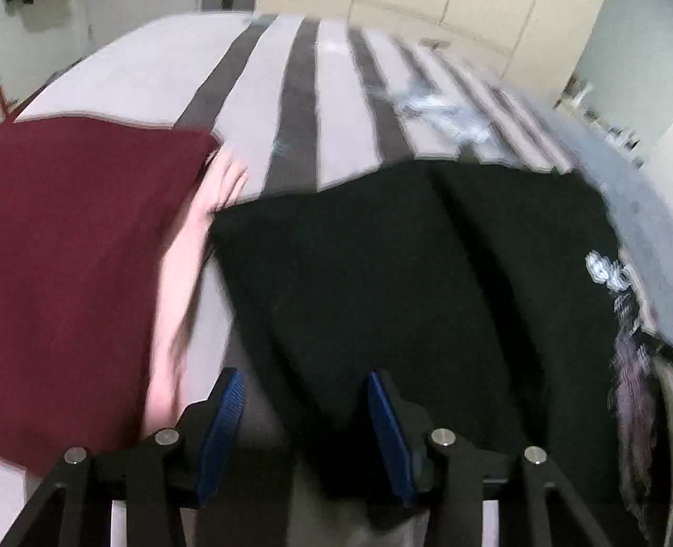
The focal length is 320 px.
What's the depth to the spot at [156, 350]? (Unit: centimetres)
12.7 centimetres.
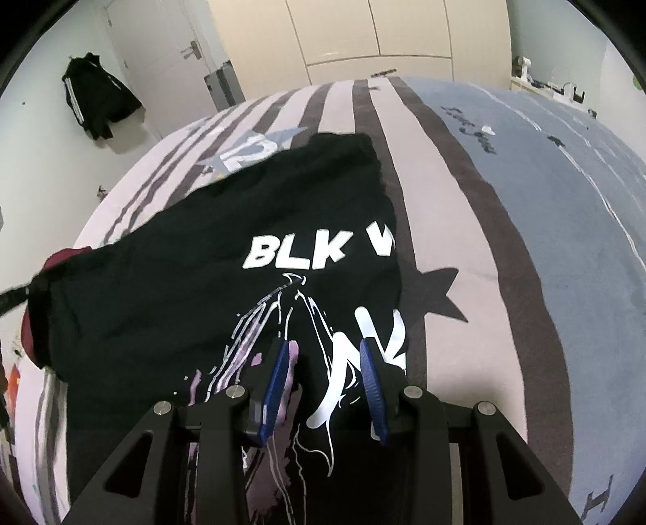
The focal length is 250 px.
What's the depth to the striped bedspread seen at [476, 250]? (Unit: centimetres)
16.7 centimetres.
